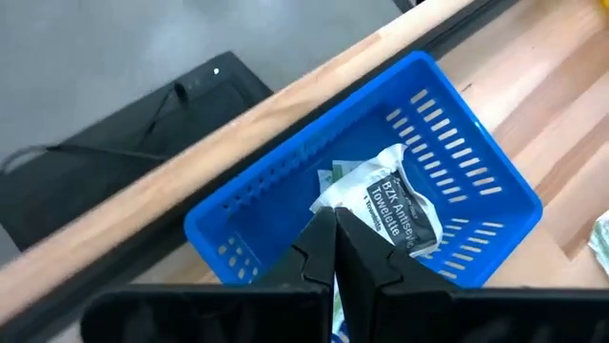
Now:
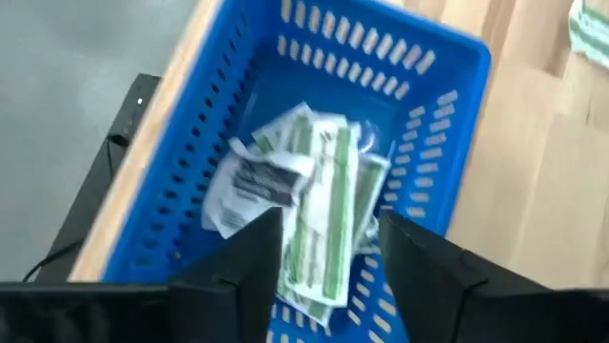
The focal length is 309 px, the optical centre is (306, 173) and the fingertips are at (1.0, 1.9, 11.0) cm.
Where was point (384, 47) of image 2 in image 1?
[469, 163]
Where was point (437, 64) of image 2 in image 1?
[499, 196]
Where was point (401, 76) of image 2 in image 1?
[465, 189]
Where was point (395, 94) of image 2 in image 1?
[450, 198]
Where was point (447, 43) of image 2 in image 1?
[518, 188]
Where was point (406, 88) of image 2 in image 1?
[463, 199]
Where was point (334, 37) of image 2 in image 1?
[437, 134]
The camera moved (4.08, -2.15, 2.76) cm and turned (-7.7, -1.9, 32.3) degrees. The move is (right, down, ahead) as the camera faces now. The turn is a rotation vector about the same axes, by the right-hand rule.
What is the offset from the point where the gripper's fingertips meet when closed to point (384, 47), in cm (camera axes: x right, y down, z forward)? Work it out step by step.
Same point in image 1: (469, 163)
Lens distortion: small
Without the rotation = (469, 163) rotated by (7.7, 1.9, -32.3) degrees = (443, 29)
Parallax in x = 443 - 384 = 59 px
Pixels from centre = 443 - 306 = 137 px
Depth = (focal length * move right - pixels from centre * move ahead) / parallax = (309 * 4.08 - 137 * 2.76) / 59 = (1260.72 - 378.12) / 59 = 882.6 / 59 = 15.0 cm
Right of the camera = (x - centre x) * depth / focal length = (384 - 306) * 15.0 / 309 = 3.8 cm
Down from the camera = (y - centre y) * depth / focal length = (47 - 173) * 15.0 / 309 = -6.1 cm
Offset = (right, down, depth) - fingertips = (3.8, -6.1, 15.0) - (1.0, 1.9, 11.0) = (2.8, -8.0, 4.0) cm
Would the fingertips close on that exact spot? no
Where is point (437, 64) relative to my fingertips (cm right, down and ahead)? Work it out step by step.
Same point in image 1: (499, 196)
Lens distortion: small
Without the rotation = (499, 196) rotated by (7.7, 1.9, -32.3) degrees = (488, 42)
Parallax in x = 488 - 437 = 51 px
Pixels from centre = 488 - 306 = 182 px
Depth = (focal length * move right - pixels from centre * move ahead) / parallax = (309 * 4.08 - 182 * 2.76) / 51 = (1260.72 - 502.32) / 51 = 758.4 / 51 = 14.9 cm
Right of the camera = (x - centre x) * depth / focal length = (437 - 306) * 14.9 / 309 = 6.3 cm
Down from the camera = (y - centre y) * depth / focal length = (64 - 173) * 14.9 / 309 = -5.3 cm
Offset = (right, down, depth) - fingertips = (6.3, -5.3, 14.9) - (1.0, 1.9, 11.0) = (5.3, -7.2, 3.9) cm
Would the fingertips close on that exact spot? no
